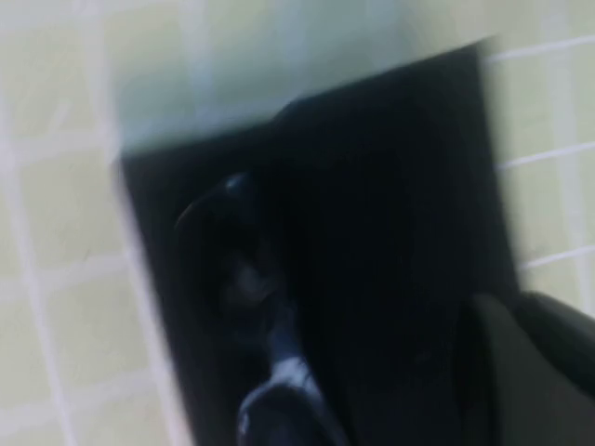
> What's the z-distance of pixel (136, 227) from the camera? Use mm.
About 231 mm
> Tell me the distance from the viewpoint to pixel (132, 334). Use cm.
About 23.4 cm
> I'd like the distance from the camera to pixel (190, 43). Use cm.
About 24.1 cm
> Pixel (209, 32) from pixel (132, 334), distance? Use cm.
About 13.2 cm
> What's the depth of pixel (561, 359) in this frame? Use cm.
About 9.3 cm
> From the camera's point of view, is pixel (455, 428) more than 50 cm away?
No
